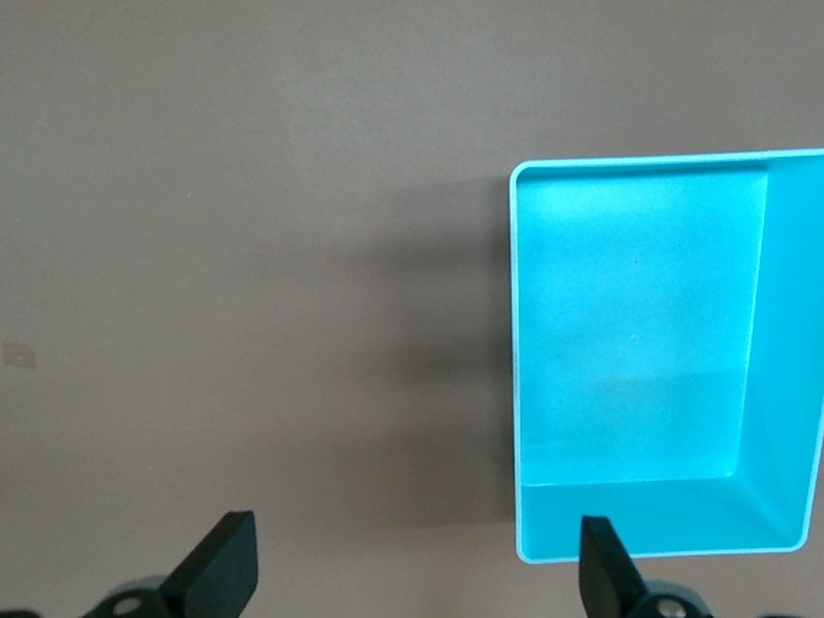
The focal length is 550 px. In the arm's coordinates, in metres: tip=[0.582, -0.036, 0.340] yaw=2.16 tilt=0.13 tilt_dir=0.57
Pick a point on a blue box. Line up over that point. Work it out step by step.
Blue box: pixel (679, 280)
Where the gripper would land: (444, 301)
Gap right in the image ≈ 0.210 m
Gap up in the image ≈ 0.016 m
Image right, in the arm's axes = (cos(yaw), sin(yaw)) = (cos(2.16), sin(2.16)) = (-0.556, 0.831)
Image up, in the arm's axes = (-sin(yaw), cos(yaw)) = (-0.831, -0.556)
Move = gap right · image right + gap up · image up = 0.210 · (-0.556, 0.831) + 0.016 · (-0.831, -0.556) = (-0.130, 0.166) m
Target = tip + move = (0.582, -0.036) + (-0.130, 0.166) = (0.452, 0.130) m
Length of the move = √((-0.130)² + 0.166²) = 0.211 m
Lined up already (within 0.02 m)? 0.211 ≥ 0.02, so no
